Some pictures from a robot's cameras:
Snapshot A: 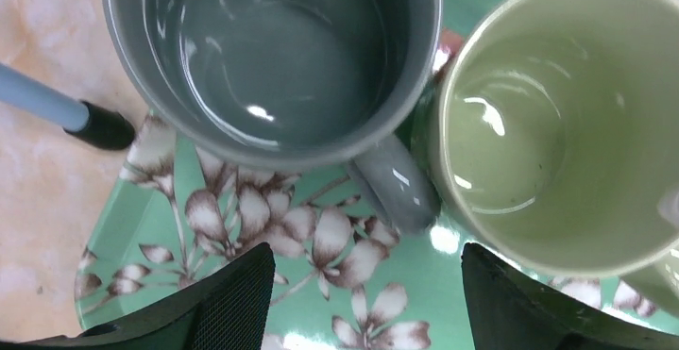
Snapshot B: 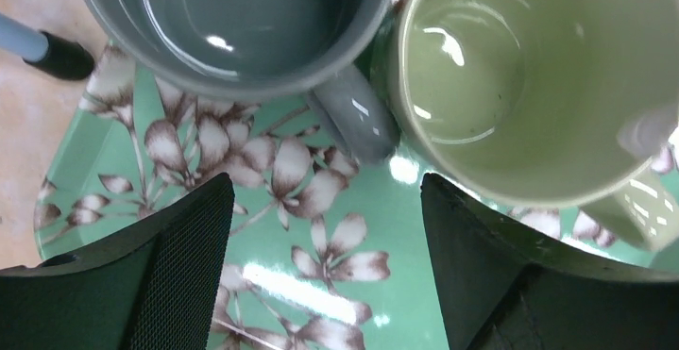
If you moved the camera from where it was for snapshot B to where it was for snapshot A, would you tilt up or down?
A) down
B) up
B
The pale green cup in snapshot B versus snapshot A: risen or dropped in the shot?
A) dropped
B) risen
B
